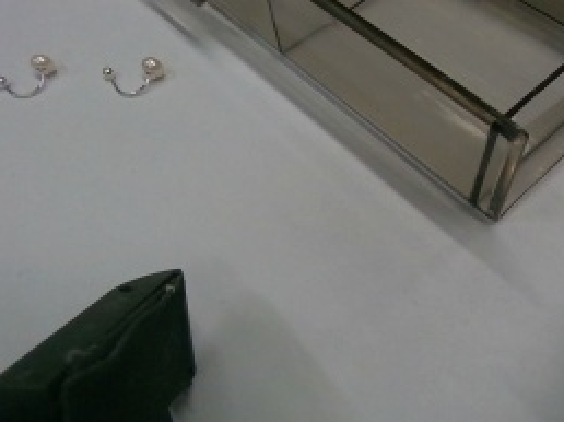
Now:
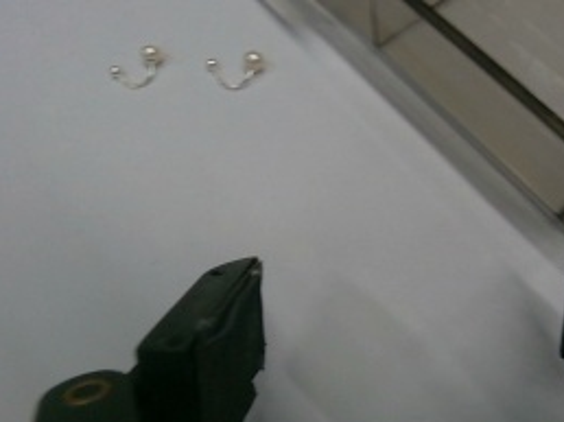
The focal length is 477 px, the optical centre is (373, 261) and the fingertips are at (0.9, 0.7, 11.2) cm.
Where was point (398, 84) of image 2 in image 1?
[303, 86]
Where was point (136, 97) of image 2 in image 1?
[25, 107]
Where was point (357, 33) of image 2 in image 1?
[261, 41]
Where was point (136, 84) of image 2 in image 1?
[25, 94]
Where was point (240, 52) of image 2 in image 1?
[138, 59]
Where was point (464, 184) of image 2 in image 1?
[372, 178]
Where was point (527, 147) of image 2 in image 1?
[433, 134]
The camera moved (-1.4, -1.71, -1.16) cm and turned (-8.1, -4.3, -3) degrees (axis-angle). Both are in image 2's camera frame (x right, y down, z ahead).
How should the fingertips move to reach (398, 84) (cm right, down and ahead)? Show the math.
Same point in image 1: (303, 86)
Lens distortion: small
Corrected for the turn = (303, 86) rotated by (8.1, 4.3, 3) degrees = (347, 4)
Disparity in y = 4 - 84 = -80 px
Pixels from centre = 4 - 261 = -257 px
Depth = (focal length · move down - pixels from centre · move ahead) / disparity = (477 · (-1.71) - (-257) · (-1.16)) / (-80) = (-815.67 - 298.12) / (-80) = -1113.79 / (-80) = 13.9 cm
Right of the camera = (x - centre x) · depth / focal length = (398 - 373) · 13.9 / 477 = 0.7 cm
Down from the camera = (y - centre y) · depth / focal length = (84 - 261) · 13.9 / 477 = -5.2 cm
Offset = (right, down, depth) - fingertips = (0.7, -5.2, 13.9) - (0.9, 0.7, 11.2) = (-0.2, -5.9, 2.7) cm
Would closing now pinch that exact spot? no
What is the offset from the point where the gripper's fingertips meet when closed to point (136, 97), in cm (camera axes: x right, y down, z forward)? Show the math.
Same point in image 1: (25, 107)
Lens distortion: small
Corrected for the turn = (25, 107) rotated by (8.1, 4.3, 3) degrees = (69, 21)
Disparity in y = 21 - 97 = -76 px
Pixels from centre = 21 - 261 = -240 px
Depth = (focal length · move down - pixels from centre · move ahead) / disparity = (477 · (-1.71) - (-240) · (-1.16)) / (-76) = (-815.67 - 278.4) / (-76) = -1094.07 / (-76) = 14.4 cm
Right of the camera = (x - centre x) · depth / focal length = (136 - 373) · 14.4 / 477 = -7.2 cm
Down from the camera = (y - centre y) · depth / focal length = (97 - 261) · 14.4 / 477 = -5.0 cm
Offset = (right, down, depth) - fingertips = (-7.2, -5.0, 14.4) - (0.9, 0.7, 11.2) = (-8.1, -5.7, 3.2) cm
Would closing now pinch that exact spot? no
